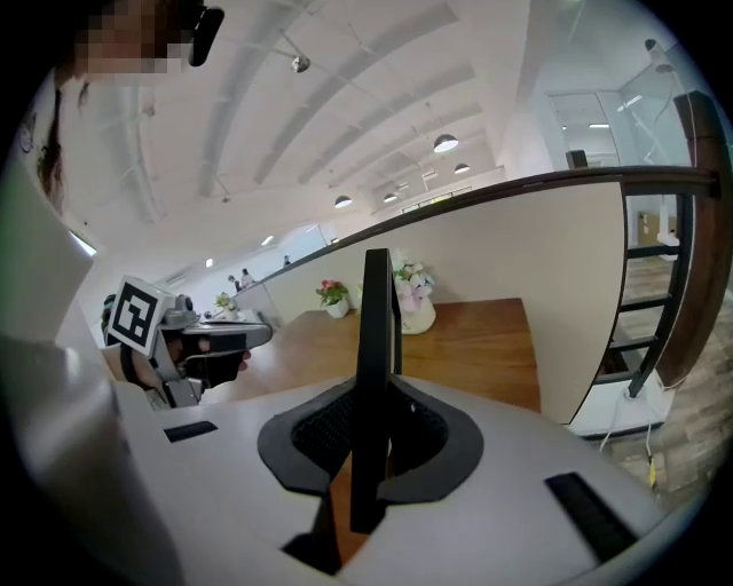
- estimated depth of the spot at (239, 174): 2.77 m.
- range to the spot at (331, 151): 3.53 m.
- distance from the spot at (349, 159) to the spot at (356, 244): 4.98 m.
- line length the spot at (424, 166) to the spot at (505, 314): 5.98 m.
